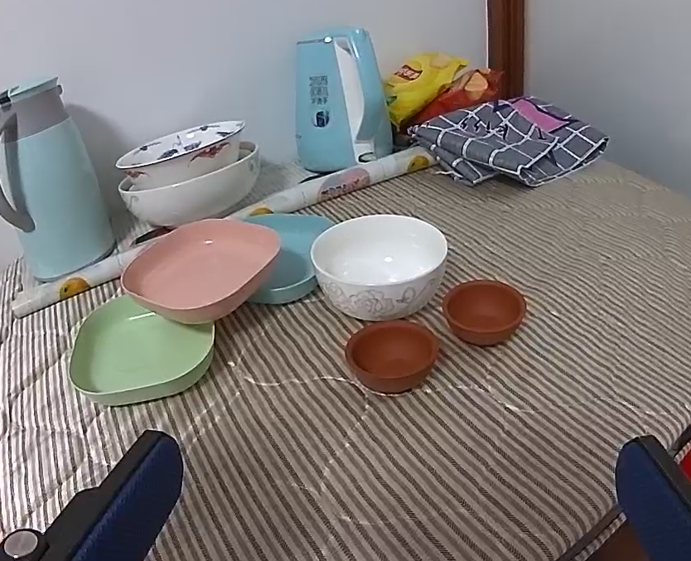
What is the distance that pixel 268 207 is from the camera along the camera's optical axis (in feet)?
2.07

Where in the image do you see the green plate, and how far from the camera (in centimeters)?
(142,352), 45.3 centimeters

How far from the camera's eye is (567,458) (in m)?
0.32

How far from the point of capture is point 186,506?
1.040 ft

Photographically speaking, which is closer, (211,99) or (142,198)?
(142,198)

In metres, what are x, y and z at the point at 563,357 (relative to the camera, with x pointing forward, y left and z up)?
(0.398, -0.183, -0.065)

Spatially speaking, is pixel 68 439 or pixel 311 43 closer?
pixel 68 439

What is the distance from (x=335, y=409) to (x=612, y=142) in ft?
2.53

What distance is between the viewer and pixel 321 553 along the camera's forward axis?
0.936 ft

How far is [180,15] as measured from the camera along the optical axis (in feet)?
2.08

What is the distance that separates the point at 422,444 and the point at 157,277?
307 mm

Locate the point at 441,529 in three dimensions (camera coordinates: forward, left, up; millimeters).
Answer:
(290, -57, -157)

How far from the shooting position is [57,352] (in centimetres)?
46.7

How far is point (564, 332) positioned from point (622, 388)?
79 mm

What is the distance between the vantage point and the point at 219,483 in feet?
1.09

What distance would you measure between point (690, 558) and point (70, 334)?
556mm

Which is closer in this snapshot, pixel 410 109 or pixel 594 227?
pixel 594 227

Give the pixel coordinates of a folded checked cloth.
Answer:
(510, 141)

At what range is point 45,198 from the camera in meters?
0.53
